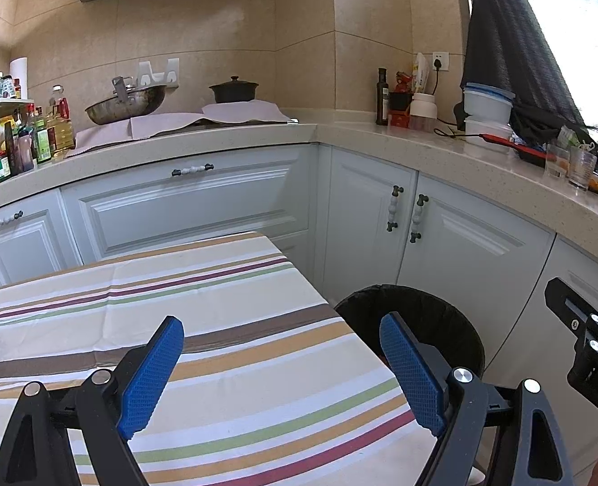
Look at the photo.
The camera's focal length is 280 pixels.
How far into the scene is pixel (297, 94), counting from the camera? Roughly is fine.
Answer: Close to 110 cm.
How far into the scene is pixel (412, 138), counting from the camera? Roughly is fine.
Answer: Close to 59 cm.
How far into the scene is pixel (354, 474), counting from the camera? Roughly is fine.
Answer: Close to 16 cm.
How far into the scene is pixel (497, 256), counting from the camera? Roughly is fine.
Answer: Close to 44 cm.
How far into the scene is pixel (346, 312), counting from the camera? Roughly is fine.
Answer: Close to 47 cm.
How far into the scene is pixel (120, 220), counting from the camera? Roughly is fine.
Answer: Close to 66 cm.
